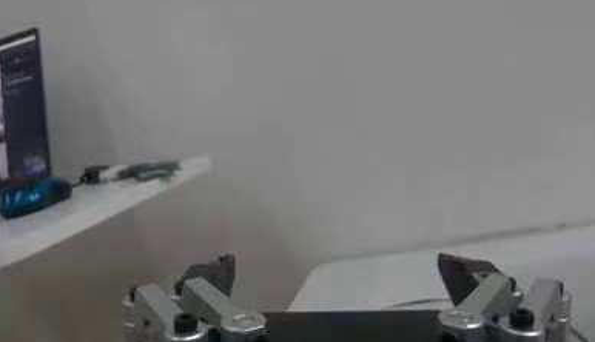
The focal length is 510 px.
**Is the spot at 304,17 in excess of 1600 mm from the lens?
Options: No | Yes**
No

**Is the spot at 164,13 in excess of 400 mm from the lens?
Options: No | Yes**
Yes

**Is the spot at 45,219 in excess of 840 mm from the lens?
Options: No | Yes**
No

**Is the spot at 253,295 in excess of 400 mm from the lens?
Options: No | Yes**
Yes

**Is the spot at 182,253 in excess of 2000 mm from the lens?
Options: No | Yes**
No

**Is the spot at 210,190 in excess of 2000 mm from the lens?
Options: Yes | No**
No

